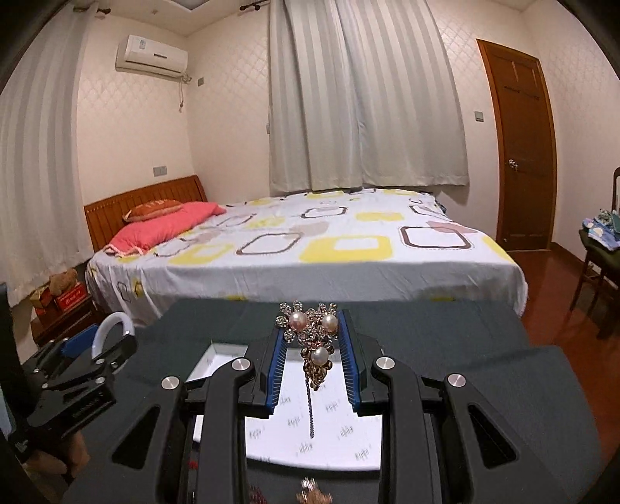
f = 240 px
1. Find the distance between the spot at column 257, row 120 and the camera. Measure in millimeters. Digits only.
1859
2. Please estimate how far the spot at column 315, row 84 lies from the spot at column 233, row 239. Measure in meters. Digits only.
1.479
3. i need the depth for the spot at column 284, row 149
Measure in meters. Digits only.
1.840
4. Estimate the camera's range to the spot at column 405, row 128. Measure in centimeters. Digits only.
153.7
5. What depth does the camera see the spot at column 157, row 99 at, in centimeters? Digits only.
149.6
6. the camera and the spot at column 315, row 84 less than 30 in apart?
no
